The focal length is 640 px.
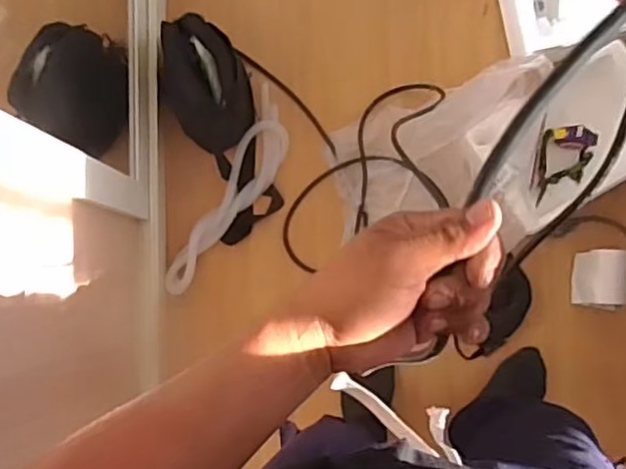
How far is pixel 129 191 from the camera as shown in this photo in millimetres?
1278

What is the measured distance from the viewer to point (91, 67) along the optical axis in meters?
1.255

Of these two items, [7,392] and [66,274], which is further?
[66,274]

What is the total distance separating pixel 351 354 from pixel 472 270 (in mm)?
88

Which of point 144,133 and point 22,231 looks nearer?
point 22,231

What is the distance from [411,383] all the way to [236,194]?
544 mm

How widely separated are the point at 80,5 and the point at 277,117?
20.75 inches

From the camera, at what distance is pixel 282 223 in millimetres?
1387

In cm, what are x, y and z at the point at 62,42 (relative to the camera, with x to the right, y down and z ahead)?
(-47.9, -36.7, 119.3)

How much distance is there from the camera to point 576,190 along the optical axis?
1319mm

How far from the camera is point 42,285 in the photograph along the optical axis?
0.886m

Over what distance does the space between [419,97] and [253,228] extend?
437mm

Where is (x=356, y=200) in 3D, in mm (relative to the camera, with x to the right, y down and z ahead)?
(89, -72, 1365)

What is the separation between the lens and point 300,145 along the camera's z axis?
1.384 meters

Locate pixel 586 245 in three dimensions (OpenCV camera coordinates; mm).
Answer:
(537, 25, 1328)

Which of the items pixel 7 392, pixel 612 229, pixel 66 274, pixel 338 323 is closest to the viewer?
pixel 338 323

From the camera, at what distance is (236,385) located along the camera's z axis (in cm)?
36.9

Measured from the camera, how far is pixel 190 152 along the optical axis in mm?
1333

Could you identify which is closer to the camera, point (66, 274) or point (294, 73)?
point (66, 274)

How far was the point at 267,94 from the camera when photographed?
4.562 ft

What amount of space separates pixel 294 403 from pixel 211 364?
63 millimetres

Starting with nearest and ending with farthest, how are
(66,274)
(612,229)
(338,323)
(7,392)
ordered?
1. (338,323)
2. (7,392)
3. (66,274)
4. (612,229)

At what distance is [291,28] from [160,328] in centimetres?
71.7
